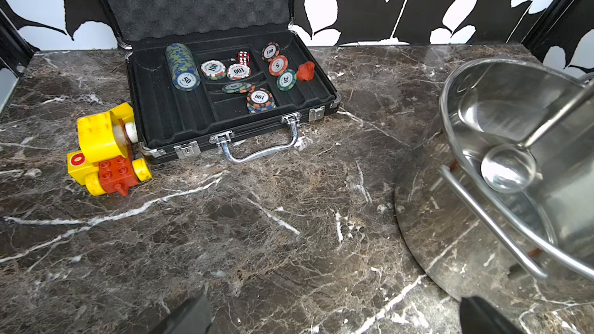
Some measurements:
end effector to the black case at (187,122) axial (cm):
29.7
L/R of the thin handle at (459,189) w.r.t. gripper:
right
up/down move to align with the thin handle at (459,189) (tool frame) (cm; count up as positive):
-2.8
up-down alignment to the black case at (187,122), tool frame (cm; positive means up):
-3.5
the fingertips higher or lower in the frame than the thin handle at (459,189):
lower
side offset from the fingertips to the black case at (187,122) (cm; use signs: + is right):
-21.2
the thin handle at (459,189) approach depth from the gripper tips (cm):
11.9
